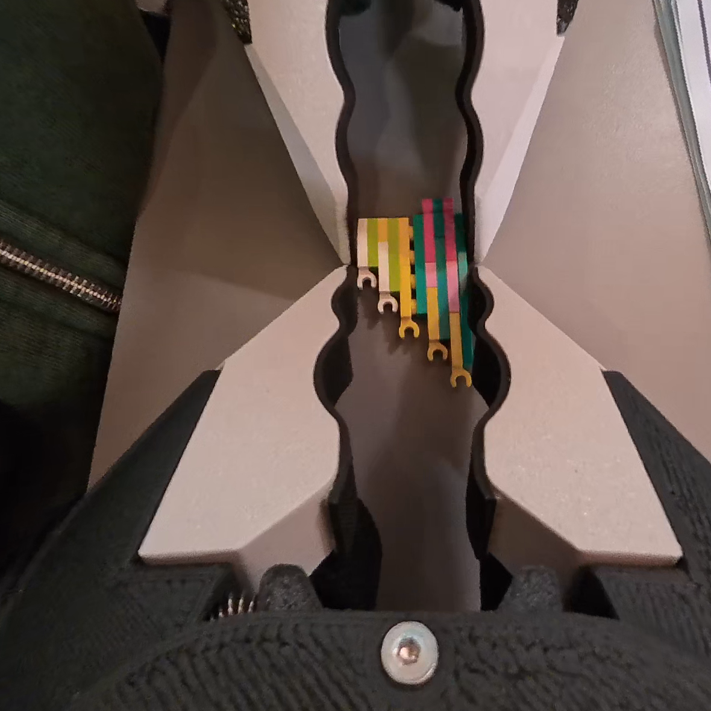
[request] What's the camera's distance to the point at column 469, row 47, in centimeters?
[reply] Estimated at 11.9 cm.
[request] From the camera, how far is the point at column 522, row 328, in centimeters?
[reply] It's 10.3 cm away.
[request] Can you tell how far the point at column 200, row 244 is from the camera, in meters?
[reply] Close to 0.165 m.
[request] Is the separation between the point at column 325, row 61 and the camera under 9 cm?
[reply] No.
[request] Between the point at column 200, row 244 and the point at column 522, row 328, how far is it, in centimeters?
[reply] They're about 11.1 cm apart.
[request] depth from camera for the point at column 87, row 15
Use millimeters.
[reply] It's 143 mm away.
